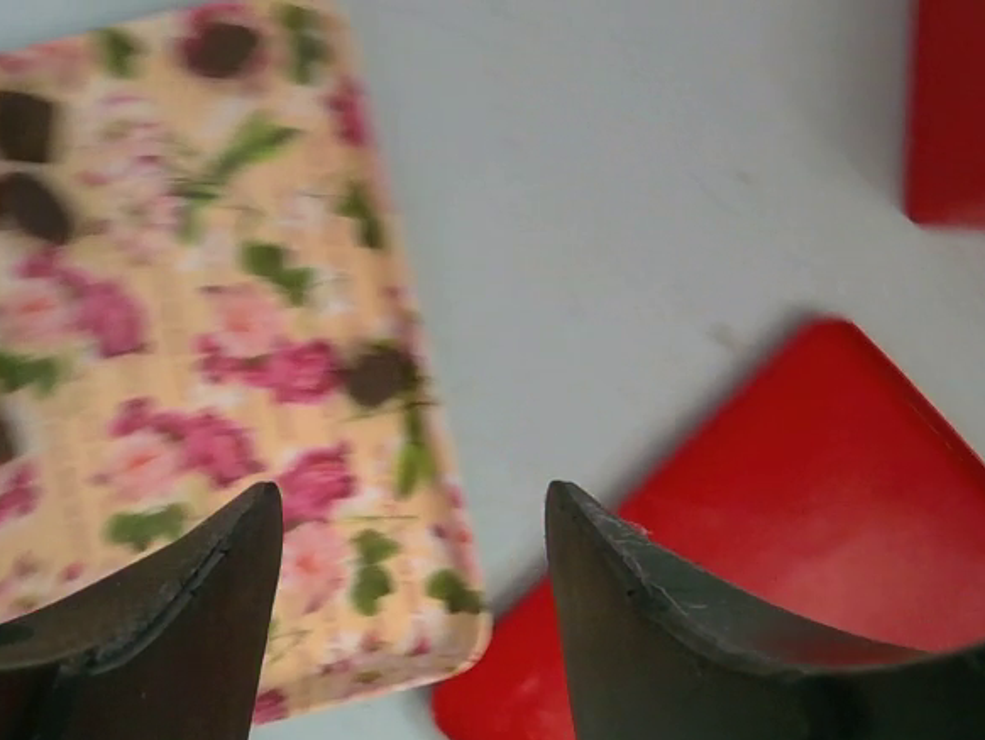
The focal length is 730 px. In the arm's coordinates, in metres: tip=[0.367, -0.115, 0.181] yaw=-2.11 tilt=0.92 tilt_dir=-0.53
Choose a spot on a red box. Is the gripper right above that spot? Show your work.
Red box: at (979, 182)
Where the gripper would land: (421, 464)
Offset right in the picture ~ 0.218 m
Offset up in the picture ~ 0.109 m
Picture right, in the arm's axes = (cos(yaw), sin(yaw)) = (cos(-2.11), sin(-2.11)) = (-0.513, -0.858)
Picture up, in the arm's axes = (-sin(yaw), cos(yaw)) = (0.858, -0.513)
Move = offset right * picture right + offset up * picture up = 0.218 * (-0.513, -0.858) + 0.109 * (0.858, -0.513) = (-0.018, -0.243) m
New position = tip + move = (0.367, -0.115) + (-0.018, -0.243) = (0.349, -0.358) m
Length of the move = sqrt((-0.018)**2 + (-0.243)**2) = 0.244 m
Lined up (within 0.02 m)? 0.244 >= 0.02, so no
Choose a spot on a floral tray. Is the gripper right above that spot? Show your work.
Floral tray: at (192, 334)
Where the gripper would land: (421, 464)
Offset right in the picture ~ -0.098 m
Offset up in the picture ~ 0.057 m
Picture right, in the arm's axes = (cos(yaw), sin(yaw)) = (cos(-2.11), sin(-2.11)) = (-0.513, -0.858)
Picture up, in the arm's axes = (-sin(yaw), cos(yaw)) = (0.858, -0.513)
Move = offset right * picture right + offset up * picture up = -0.098 * (-0.513, -0.858) + 0.057 * (0.858, -0.513) = (0.099, 0.055) m
New position = tip + move = (0.367, -0.115) + (0.099, 0.055) = (0.466, -0.060) m
Length of the move = sqrt(0.099**2 + 0.055**2) = 0.113 m
Lined up (within 0.02 m)? 0.113 >= 0.02, so no
